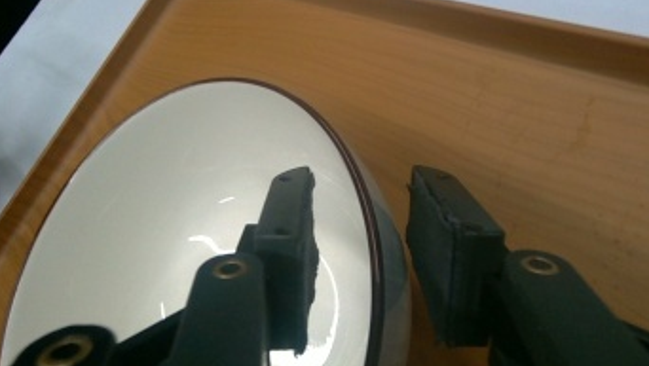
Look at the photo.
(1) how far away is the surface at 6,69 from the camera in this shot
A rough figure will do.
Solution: about 350 millimeters
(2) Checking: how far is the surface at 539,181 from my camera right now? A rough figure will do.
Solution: about 126 millimeters
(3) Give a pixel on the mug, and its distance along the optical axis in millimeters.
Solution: No mug in view, so I can't say.
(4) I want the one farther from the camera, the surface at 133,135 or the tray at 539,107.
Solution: the tray at 539,107
